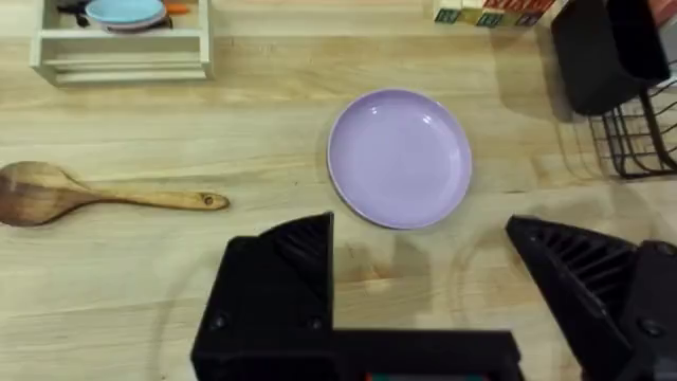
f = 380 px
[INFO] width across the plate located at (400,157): 17.7 cm
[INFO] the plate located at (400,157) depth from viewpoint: 48.0 cm
